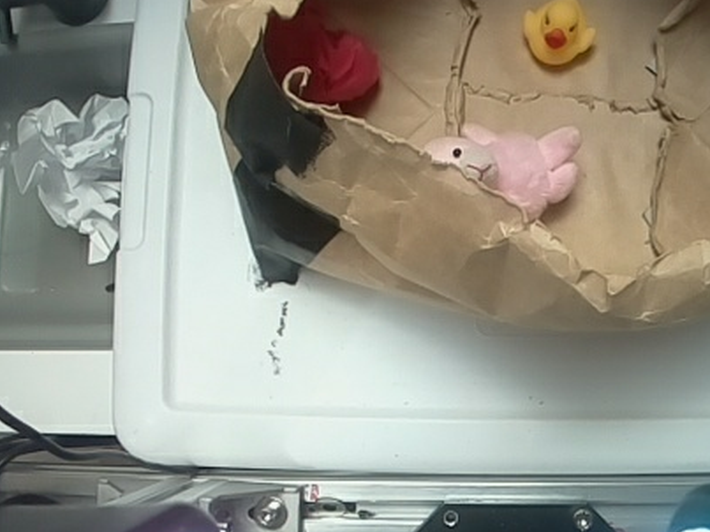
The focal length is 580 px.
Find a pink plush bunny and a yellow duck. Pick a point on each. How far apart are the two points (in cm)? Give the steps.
Pink plush bunny: at (532, 171), depth ~ 25.6 cm
Yellow duck: at (555, 30), depth ~ 26.9 cm
Difference in the image plane ~ 7.3 cm
Depth difference = 26.9 - 25.6 = 1.3 cm
Straight-line distance = sqrt(difference in the image plane**2 + depth difference**2) = sqrt(7.3**2 + 1.3**2) = 7.4 cm
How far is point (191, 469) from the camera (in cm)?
28.9
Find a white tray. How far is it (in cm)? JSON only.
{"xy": [321, 374], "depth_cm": 28.5}
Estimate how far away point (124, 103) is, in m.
0.319
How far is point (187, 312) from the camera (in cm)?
29.0
